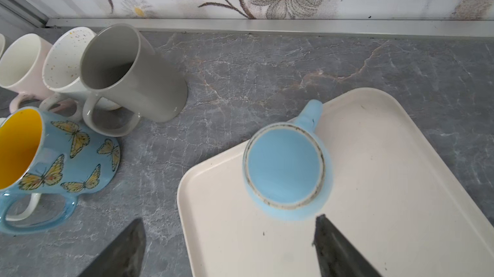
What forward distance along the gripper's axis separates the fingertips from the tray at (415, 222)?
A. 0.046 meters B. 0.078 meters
B
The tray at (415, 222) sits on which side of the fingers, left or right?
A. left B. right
B
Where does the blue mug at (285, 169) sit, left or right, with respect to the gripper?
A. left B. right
B
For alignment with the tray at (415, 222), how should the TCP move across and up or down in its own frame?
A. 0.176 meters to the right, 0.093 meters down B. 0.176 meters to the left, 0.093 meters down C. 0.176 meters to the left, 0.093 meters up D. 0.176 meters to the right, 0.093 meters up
A
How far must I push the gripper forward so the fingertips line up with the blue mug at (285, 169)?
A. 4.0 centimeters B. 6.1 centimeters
B
